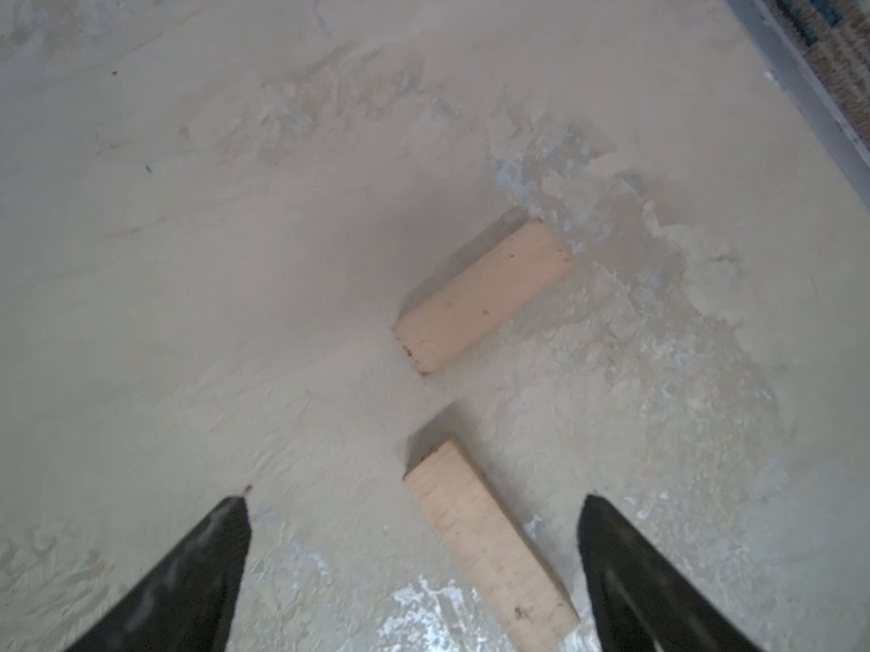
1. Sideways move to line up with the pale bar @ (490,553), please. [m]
right 0.03
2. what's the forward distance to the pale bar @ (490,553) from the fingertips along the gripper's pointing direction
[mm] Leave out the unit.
36
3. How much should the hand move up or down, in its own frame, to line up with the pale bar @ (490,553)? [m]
down 0.06
